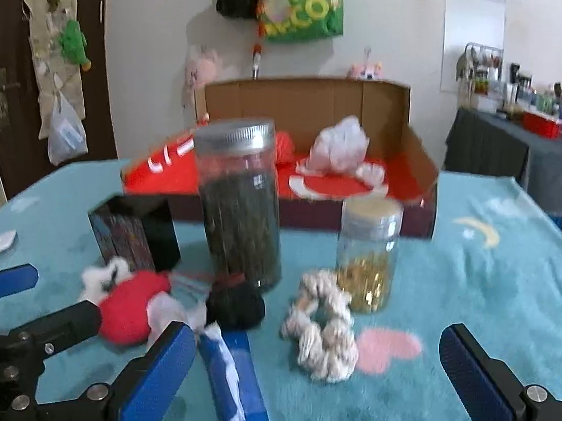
Q: From the camera's point of view, is the tall jar seen at (234,153) or the cardboard box seen at (302,105) farther away?
Options: the tall jar | the cardboard box
A: the cardboard box
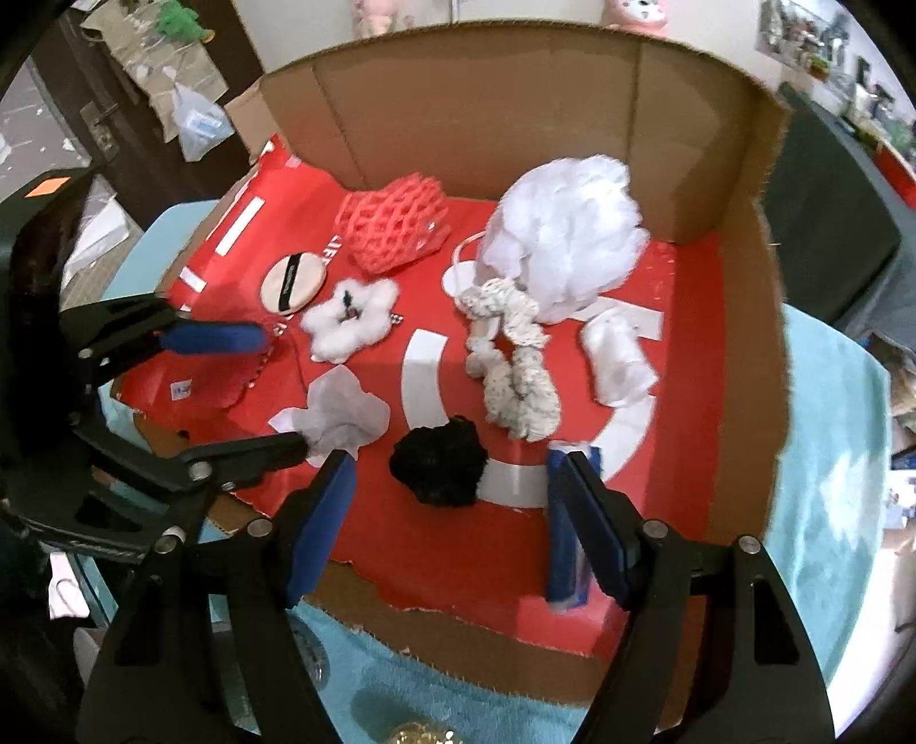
Q: From the camera's point of view, is the black yarn ball or the round powder puff farther away?
Options: the black yarn ball | the round powder puff
A: the round powder puff
